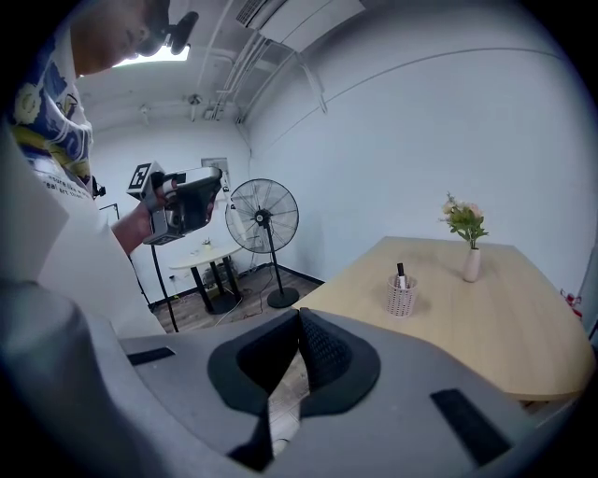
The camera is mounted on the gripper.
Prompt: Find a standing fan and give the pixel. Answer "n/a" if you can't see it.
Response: (262, 217)

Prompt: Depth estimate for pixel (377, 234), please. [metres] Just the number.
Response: 1.15

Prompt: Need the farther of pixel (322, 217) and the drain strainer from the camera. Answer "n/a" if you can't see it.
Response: n/a

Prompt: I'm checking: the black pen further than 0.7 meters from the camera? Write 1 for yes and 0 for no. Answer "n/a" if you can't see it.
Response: 0

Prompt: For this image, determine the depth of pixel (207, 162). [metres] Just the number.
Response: 2.06

